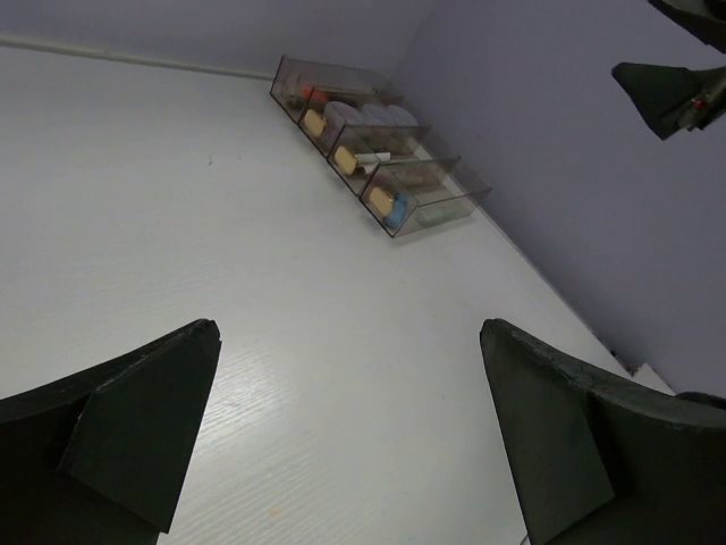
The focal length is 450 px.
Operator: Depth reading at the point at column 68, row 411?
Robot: Depth: 0.077 m.
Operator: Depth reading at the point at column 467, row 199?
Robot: Depth: 0.677 m.
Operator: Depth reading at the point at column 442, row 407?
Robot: Depth: 0.448 m.
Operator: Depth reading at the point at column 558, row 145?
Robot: Depth: 0.732 m.
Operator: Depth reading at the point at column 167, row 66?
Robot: Depth: 0.628 m.
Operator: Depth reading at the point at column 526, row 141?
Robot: Depth: 0.765 m.
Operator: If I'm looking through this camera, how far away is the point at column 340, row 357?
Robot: I'd say 0.426 m.
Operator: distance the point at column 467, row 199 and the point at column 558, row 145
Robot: Approximately 0.200 m.
